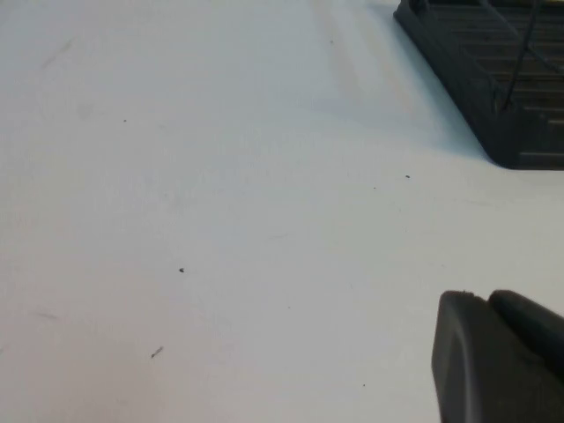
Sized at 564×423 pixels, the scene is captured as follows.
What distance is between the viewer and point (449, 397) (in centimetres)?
10.6

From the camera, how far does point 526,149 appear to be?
1.229 ft

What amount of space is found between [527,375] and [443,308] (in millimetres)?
30

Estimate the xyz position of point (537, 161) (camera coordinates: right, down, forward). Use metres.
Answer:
(0.177, -0.039, 0.379)

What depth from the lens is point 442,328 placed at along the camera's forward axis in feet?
0.371

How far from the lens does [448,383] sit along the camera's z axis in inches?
4.23

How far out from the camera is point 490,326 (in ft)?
0.328

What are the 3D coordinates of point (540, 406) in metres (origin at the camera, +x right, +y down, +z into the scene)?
(0.036, 0.027, 0.076)

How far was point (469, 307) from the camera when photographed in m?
0.109

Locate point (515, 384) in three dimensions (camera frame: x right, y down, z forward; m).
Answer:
(0.035, 0.025, 0.081)

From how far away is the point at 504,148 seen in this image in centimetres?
38.2

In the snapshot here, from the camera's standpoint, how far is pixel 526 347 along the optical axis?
0.310 feet

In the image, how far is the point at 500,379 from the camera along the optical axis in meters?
0.083
